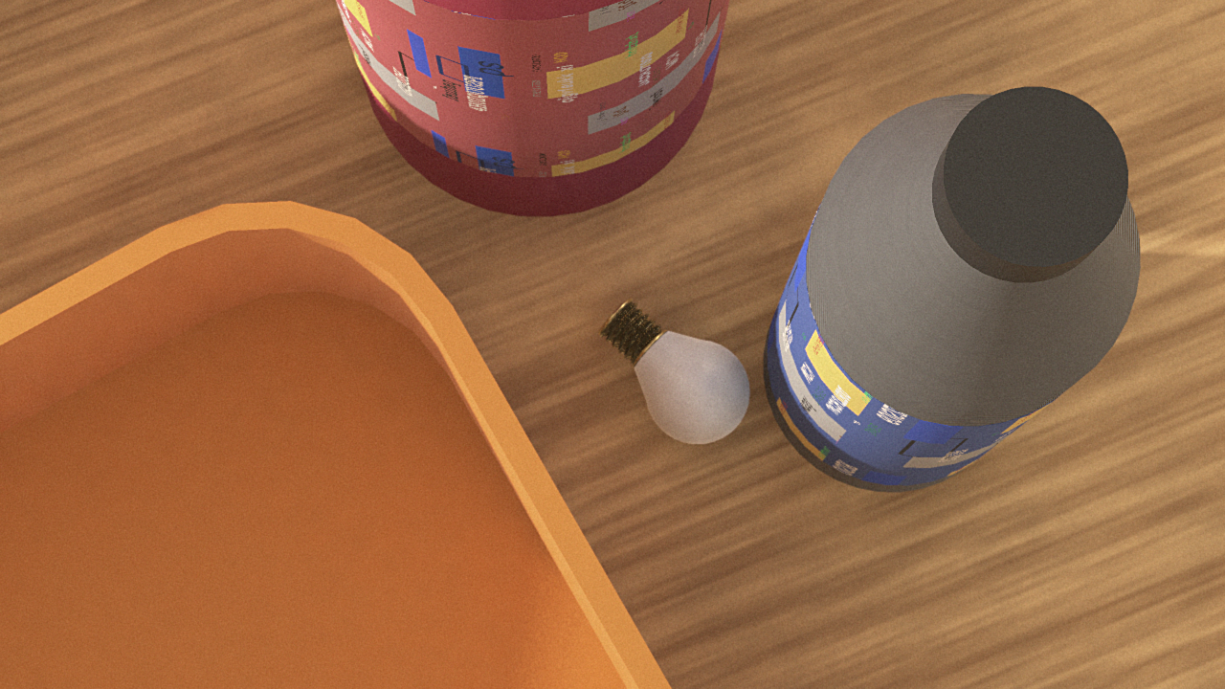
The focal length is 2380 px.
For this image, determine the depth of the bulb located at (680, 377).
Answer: 21.5 in.
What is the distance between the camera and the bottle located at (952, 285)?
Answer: 16.1 in.
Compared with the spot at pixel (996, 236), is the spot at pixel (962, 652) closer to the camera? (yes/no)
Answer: No.
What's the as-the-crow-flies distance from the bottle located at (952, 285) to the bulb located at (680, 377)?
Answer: 5.7 in.
